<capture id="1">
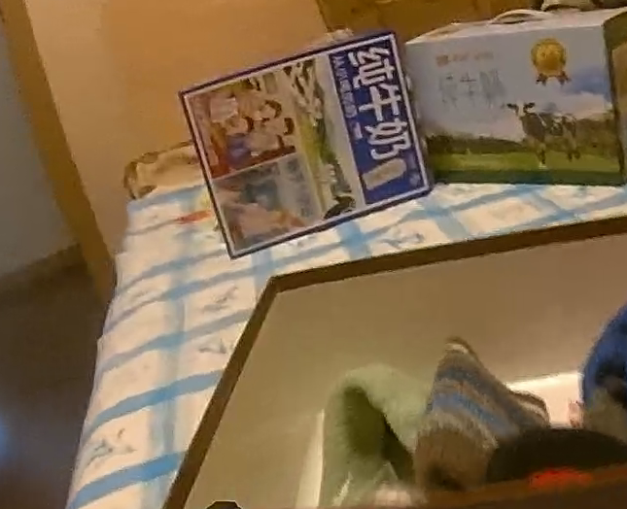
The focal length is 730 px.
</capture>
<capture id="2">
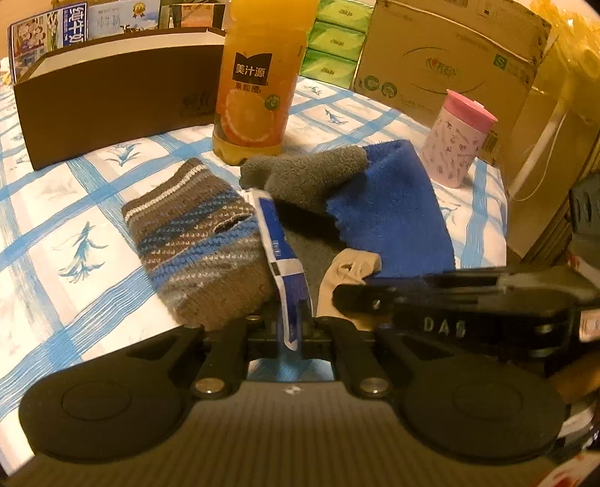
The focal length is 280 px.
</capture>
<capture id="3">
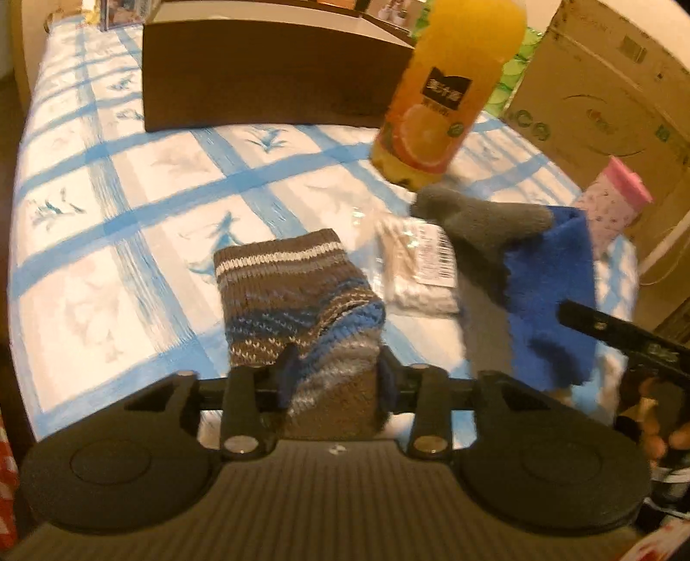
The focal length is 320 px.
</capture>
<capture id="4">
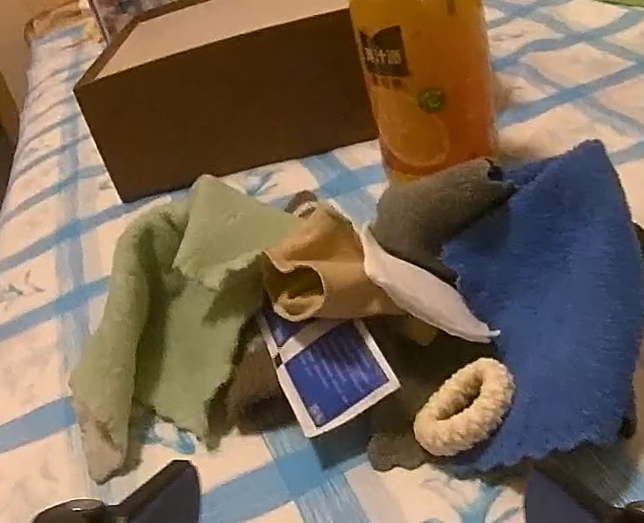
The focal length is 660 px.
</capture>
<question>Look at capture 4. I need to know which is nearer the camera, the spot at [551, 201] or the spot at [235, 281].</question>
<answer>The spot at [551, 201].</answer>
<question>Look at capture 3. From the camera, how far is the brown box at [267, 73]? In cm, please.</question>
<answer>26.3 centimeters.</answer>
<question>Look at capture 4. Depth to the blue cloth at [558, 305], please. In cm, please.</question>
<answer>27.5 centimeters.</answer>
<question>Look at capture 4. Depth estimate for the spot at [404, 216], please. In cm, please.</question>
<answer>32.9 centimeters.</answer>
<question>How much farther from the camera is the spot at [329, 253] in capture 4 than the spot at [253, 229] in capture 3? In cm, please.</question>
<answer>8.4 centimeters.</answer>
